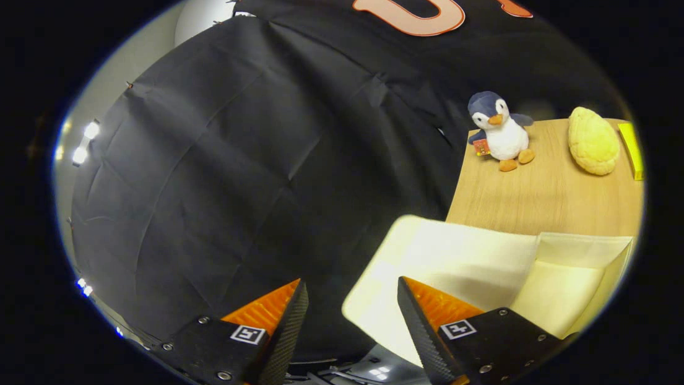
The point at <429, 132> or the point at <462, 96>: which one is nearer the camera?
point at <462, 96>
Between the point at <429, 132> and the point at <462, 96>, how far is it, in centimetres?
23.2
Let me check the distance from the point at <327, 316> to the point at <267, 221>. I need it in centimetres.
51.6
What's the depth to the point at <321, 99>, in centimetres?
66.4
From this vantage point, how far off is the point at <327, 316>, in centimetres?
68.6
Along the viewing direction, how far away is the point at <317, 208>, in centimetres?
66.8
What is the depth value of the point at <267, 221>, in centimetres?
59.4
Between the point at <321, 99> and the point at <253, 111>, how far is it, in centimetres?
25.0
